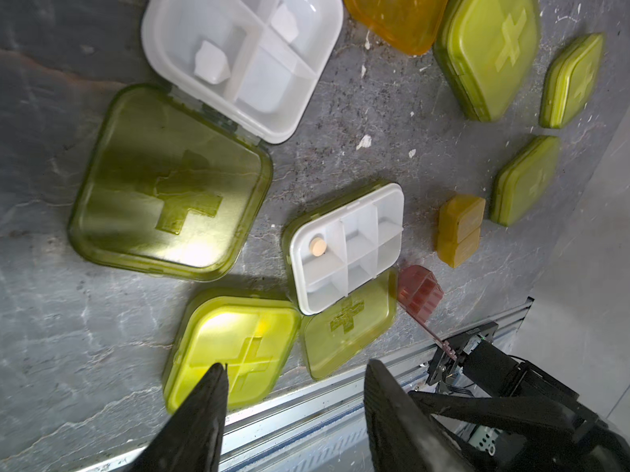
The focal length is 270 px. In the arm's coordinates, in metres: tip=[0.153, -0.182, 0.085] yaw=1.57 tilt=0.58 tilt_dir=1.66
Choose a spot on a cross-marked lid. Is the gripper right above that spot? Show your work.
Cross-marked lid: pixel (345, 327)
Where the gripper would land: (224, 277)
Gap right in the picture ≈ 0.089 m
Gap up in the picture ≈ -0.074 m
Picture right, in the arm's axes = (cos(yaw), sin(yaw)) = (cos(1.57), sin(1.57)) = (0.001, 1.000)
Picture up, in the arm's axes = (-sin(yaw), cos(yaw)) = (-1.000, 0.001)
Move = gap right × picture right + gap up × picture up = 0.089 × (0.001, 1.000) + (-0.074) × (-1.000, 0.001) = (0.074, 0.089) m
New position = tip + move = (0.153, -0.182) + (0.074, 0.089) = (0.227, -0.093) m
Length of the move = √(0.074² + 0.089²) = 0.116 m
Lined up (within 0.02 m)? 0.116 ≥ 0.02, so no
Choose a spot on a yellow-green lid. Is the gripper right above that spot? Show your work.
Yellow-green lid: pixel (175, 186)
Where the gripper would land: (224, 277)
Gap right in the picture ≈ -0.018 m
Gap up in the picture ≈ 0.053 m
Picture right, in the arm's axes = (cos(yaw), sin(yaw)) = (cos(1.57), sin(1.57)) = (0.001, 1.000)
Picture up, in the arm's axes = (-sin(yaw), cos(yaw)) = (-1.000, 0.001)
Move = gap right × picture right + gap up × picture up = -0.018 × (0.001, 1.000) + 0.053 × (-1.000, 0.001) = (-0.053, -0.018) m
New position = tip + move = (0.153, -0.182) + (-0.053, -0.018) = (0.100, -0.200) m
Length of the move = √((-0.053)² + (-0.018)²) = 0.056 m
Lined up (within 0.02 m)? 0.056 ≥ 0.02, so no
